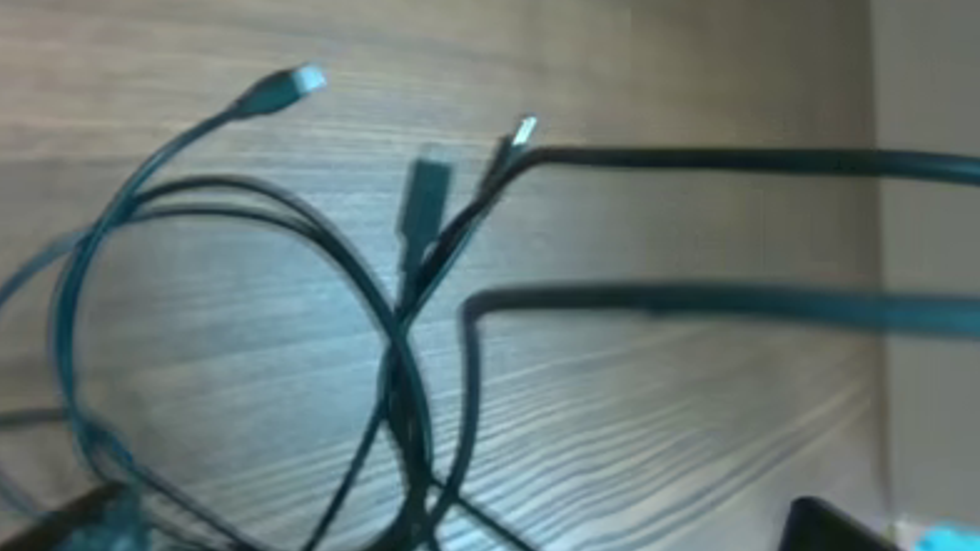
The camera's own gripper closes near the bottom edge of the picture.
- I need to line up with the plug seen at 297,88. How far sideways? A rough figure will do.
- 0.08 m left.
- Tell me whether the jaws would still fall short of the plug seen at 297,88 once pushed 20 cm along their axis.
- Yes.
